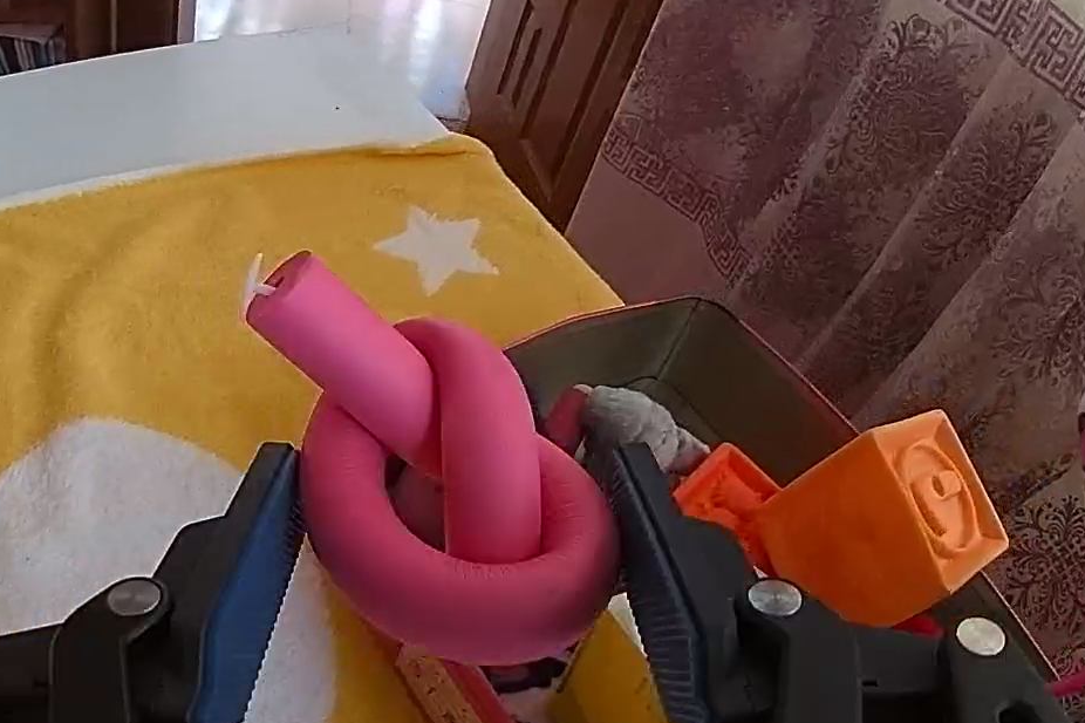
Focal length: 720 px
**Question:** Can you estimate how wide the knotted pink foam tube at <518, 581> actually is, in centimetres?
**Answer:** 4.1 centimetres

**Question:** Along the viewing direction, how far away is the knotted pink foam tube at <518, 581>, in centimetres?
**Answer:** 9.4 centimetres

